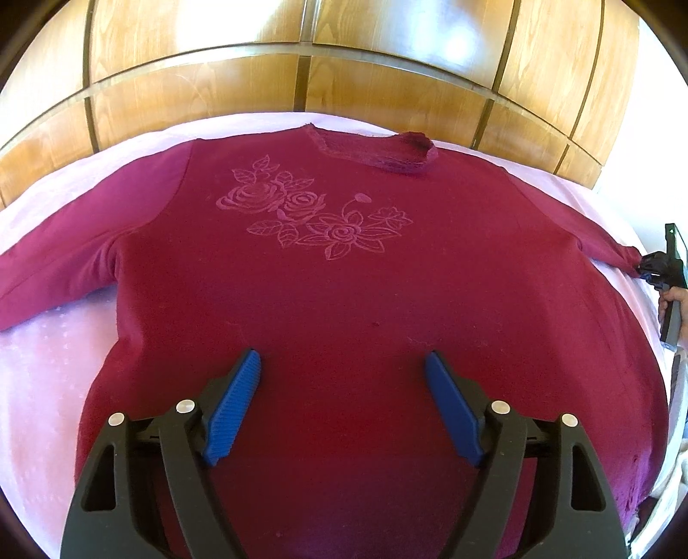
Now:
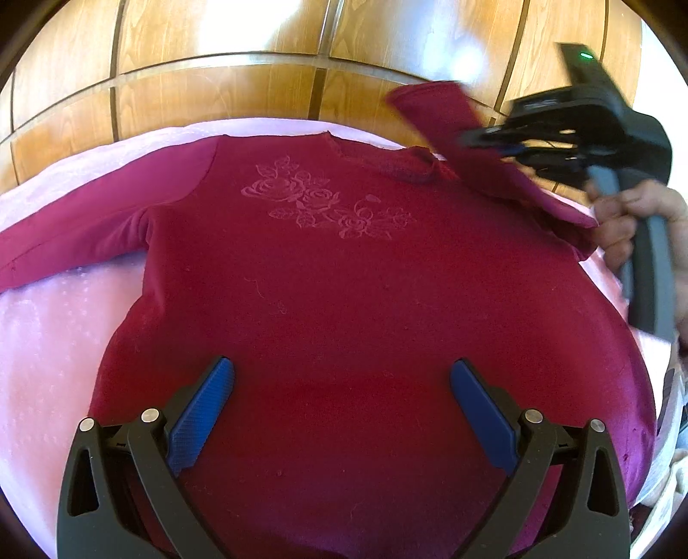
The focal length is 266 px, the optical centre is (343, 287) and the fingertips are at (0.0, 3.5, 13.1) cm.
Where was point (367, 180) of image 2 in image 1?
[355, 176]
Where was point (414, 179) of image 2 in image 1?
[408, 170]
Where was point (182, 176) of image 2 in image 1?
[155, 192]
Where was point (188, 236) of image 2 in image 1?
[158, 267]
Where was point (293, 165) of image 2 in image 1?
[273, 166]
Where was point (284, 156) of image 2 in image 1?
[263, 156]
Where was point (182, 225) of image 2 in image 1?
[152, 253]
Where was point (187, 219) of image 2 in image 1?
[157, 245]
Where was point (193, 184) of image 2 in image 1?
[165, 200]
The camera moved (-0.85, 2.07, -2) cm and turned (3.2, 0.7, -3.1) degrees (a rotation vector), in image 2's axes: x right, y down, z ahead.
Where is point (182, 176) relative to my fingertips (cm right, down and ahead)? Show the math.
In image 1: (155, 192)
Lens distortion: too large to triangulate
Depth by eye ≈ 18.1 cm
Right of the camera ≈ -13.7 cm
Down from the camera ≈ -9.4 cm
Offset = (right, down, depth) - fingertips = (-13.7, -9.4, 18.1) - (0.0, 3.5, 13.1) = (-13.7, -12.9, 5.0) cm
Between the fingers? no
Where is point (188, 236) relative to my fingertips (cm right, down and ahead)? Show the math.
In image 1: (158, 267)
Lens distortion: significant, but it mostly cancels in the depth
With the camera's turn undone = (158, 267) rotated by (-3.2, -0.7, 3.1) degrees = (155, 272)
Shift in y = 272 - 236 = 36 px
Pixels from centre = 272 - 287 = -15 px
Depth = (focal length · move down - pixels from centre · move ahead) / shift = (266 · 2.07 - (-15) · (-2)) / 36 = (550.62 - 30) / 36 = 520.62 / 36 = 14.5 cm
Right of the camera ≈ -9.8 cm
Down from the camera ≈ -3.2 cm
Offset = (right, down, depth) - fingertips = (-9.8, -3.2, 14.5) - (0.0, 3.5, 13.1) = (-9.8, -6.7, 1.4) cm
Between the fingers? no
